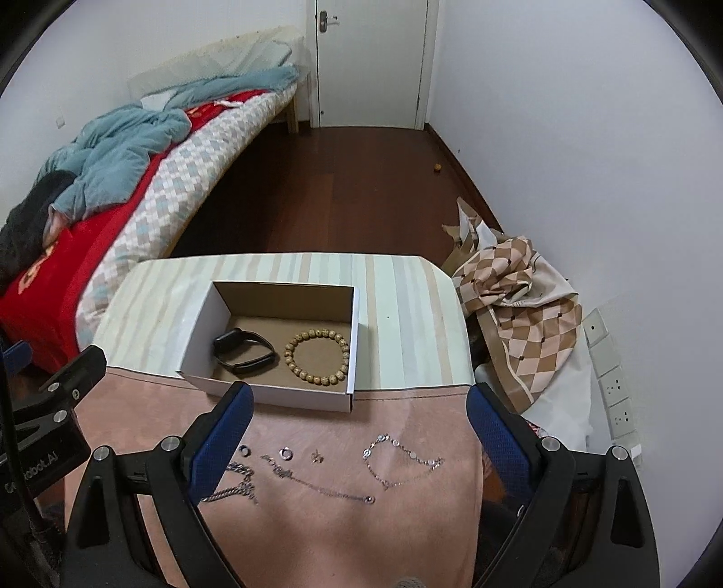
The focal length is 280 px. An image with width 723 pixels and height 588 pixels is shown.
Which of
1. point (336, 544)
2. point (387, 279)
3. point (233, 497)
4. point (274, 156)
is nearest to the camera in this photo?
point (336, 544)

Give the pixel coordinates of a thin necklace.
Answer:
[282,472]

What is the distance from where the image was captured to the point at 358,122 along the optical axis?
1.932 meters

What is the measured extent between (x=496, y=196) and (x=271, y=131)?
6.087 feet

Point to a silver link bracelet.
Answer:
(400, 462)

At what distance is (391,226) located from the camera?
46.12 inches

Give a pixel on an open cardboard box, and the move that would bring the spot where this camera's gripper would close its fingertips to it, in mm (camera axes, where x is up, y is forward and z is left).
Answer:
(199,326), offset (15, 146, 181)

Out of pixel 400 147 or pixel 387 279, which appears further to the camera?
pixel 400 147

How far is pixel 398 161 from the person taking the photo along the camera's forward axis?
1.570 metres

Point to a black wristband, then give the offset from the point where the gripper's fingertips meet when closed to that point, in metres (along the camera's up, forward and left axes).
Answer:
(244, 352), offset (-0.019, 0.195, 0.144)

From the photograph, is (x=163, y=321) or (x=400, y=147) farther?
(x=400, y=147)

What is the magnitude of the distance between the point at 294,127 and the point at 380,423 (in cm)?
224.6

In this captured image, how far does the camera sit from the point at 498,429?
0.258 ft

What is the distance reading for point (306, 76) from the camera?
1496 mm

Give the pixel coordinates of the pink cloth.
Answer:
(407, 520)

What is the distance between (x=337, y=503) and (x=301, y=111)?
2413mm

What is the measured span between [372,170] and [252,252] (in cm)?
87.2

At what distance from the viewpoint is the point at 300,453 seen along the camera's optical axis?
10.24 inches

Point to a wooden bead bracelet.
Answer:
(317, 358)

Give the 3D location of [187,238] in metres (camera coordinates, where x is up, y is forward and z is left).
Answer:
(0.325, 1.104, 0.809)

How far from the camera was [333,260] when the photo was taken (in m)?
0.417

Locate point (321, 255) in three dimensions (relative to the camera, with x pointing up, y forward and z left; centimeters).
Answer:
(8.0, 42.4, 6.0)

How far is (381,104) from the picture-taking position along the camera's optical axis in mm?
1787
